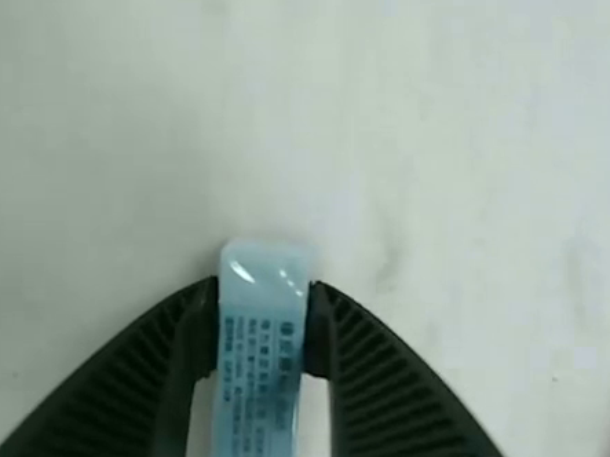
Measured in 3D, the distance from the spot at pixel <292, 298> to the small blue block seen at <263, 366> is 1.6 centimetres.
The small blue block seen at <263, 366> has a depth from the camera of 13.3 centimetres.
The range from the camera to the spot at pixel <292, 298> is 13.0 centimetres.
